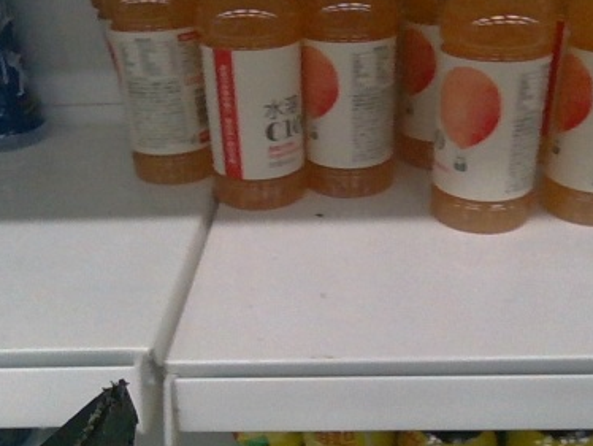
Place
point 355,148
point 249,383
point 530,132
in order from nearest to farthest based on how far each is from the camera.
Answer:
point 249,383 → point 530,132 → point 355,148

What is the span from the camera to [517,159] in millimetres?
373

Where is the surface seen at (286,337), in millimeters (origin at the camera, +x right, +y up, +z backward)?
(-5, -57, -315)

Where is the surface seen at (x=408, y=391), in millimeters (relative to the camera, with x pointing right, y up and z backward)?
(53, -80, -295)

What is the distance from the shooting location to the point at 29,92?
0.549 metres

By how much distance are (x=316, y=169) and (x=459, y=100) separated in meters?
0.116

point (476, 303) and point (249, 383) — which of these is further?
point (476, 303)

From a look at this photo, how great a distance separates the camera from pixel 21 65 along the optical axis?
53.7 centimetres

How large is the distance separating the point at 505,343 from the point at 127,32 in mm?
296

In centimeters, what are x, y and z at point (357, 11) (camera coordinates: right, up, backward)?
(3.7, 12.6, -39.1)

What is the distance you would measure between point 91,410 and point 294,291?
264 mm

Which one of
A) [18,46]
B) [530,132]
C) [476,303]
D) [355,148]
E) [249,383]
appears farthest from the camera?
[18,46]

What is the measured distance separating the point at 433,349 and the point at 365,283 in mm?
67

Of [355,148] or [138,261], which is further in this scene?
[355,148]

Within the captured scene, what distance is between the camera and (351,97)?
41.1 cm

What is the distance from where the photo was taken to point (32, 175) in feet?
1.647

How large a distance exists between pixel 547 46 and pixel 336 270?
17.0 centimetres

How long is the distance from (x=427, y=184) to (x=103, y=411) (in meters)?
0.393

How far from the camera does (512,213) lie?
1.279 feet

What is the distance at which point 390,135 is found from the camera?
0.438 meters

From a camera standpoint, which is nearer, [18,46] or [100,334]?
[100,334]

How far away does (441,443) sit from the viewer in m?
0.400

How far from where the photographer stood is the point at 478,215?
39.1 cm
